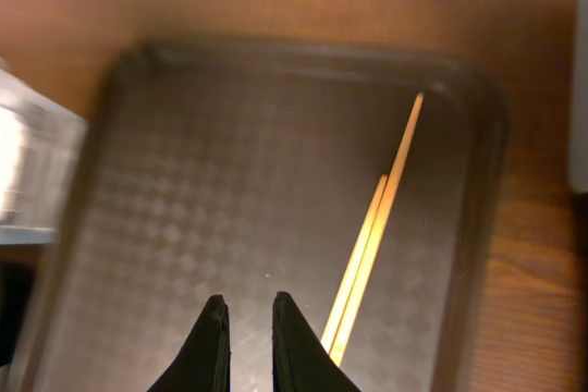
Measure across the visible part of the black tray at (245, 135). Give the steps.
Physical size ≈ 30.7 cm
Opposite edges: (65, 214), (491, 220)
Size in pixels = √((491 − 65)² + (220 − 214)²) = 426 px
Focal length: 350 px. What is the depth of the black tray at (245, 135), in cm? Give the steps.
Distance = focal length × physical size / size in pixels = 350 × 30.7 / 426 = 25.2 cm
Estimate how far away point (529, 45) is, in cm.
22.3
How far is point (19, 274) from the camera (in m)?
0.30
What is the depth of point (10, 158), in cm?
30.2
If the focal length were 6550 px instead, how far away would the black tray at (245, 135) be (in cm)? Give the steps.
Distance = focal length × physical size / size in pixels = 6550 × 30.7 / 426 = 472.0 cm
